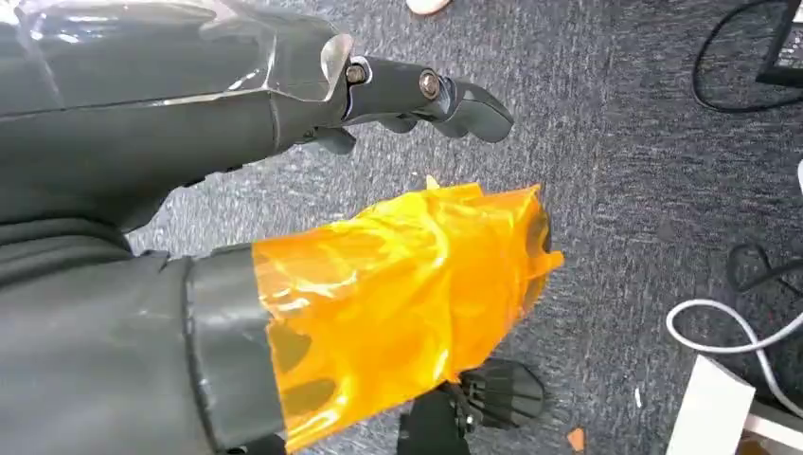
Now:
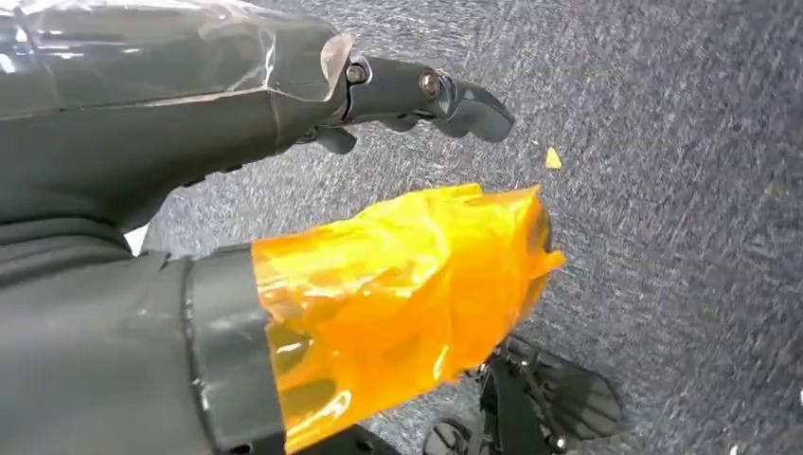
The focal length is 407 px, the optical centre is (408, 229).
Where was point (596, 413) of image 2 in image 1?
[523, 398]
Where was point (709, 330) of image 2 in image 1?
[589, 293]
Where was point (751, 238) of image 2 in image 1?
[596, 208]
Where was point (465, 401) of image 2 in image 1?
hidden
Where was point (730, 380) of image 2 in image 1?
[617, 331]
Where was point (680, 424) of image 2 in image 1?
[592, 384]
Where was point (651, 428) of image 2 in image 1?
[571, 396]
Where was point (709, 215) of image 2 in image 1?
[562, 198]
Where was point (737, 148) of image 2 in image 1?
[565, 140]
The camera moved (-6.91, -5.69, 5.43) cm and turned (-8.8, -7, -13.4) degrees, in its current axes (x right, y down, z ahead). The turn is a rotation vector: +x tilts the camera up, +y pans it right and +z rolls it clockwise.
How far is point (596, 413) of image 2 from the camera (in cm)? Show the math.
Match in image 1: (523, 398)
Lens distortion: small
With the camera's turn undone = (523, 398) rotated by (8.8, 7, 13.4) degrees = (535, 361)
Disparity in x = 535 − 596 = -61 px
Pixels from centre = 535 − 408 = 127 px
Depth = (focal length × move right − pixels from centre × move ahead) ÷ disparity = (407 × (-6.91) − 127 × 5.43) ÷ (-61) = (-2812.37 − 689.61) ÷ (-61) = -3501.98 ÷ (-61) = 57.4 cm
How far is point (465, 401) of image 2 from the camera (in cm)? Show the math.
Match in image 1: hidden, so can't triangulate
Estimated depth ≈ 68.3 cm
